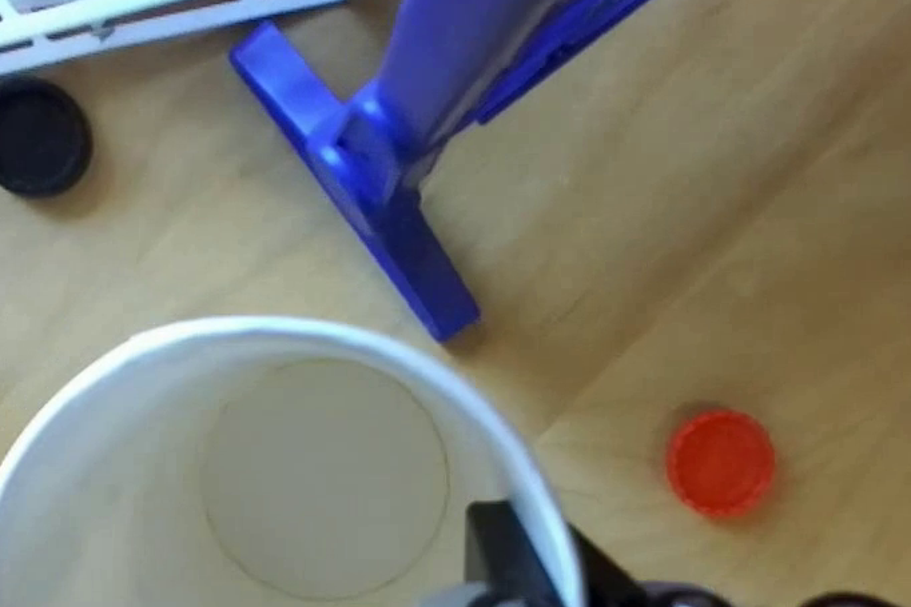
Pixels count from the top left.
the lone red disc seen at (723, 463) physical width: 36 mm
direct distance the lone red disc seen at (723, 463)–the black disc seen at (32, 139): 221 mm
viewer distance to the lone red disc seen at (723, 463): 297 mm
